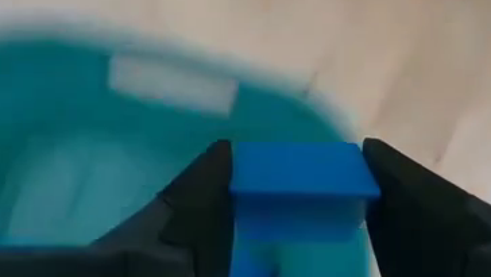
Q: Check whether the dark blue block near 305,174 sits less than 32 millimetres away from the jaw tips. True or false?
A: True
